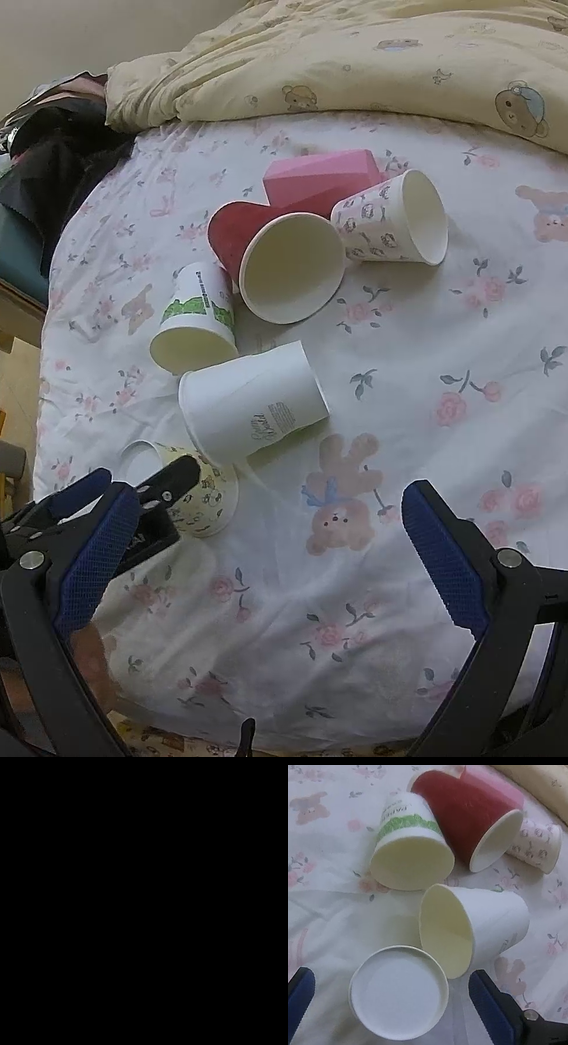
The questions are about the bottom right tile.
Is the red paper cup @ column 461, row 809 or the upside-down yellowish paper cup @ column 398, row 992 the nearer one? The upside-down yellowish paper cup is closer to the camera.
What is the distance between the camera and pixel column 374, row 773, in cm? The depth is 27.5 centimetres.
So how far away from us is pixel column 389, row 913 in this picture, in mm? Approximately 191 millimetres.
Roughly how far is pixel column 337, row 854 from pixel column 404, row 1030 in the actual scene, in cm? About 17.7 centimetres, straight-line.
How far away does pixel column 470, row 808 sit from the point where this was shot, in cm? 19.0 centimetres or so.
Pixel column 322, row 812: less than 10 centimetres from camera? No
